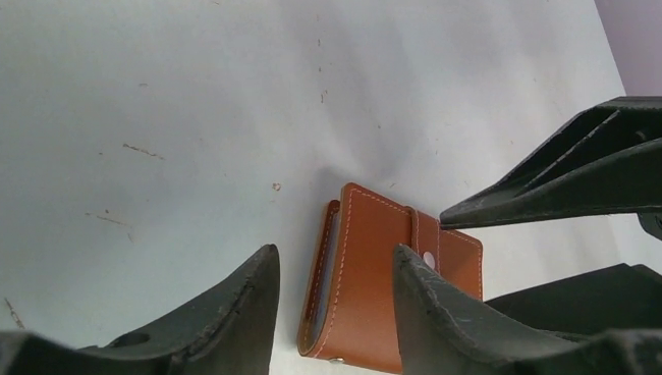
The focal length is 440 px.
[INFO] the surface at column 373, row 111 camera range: 24.8 cm
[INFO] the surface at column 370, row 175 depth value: 23.5 cm
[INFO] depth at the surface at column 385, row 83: 26.0 cm
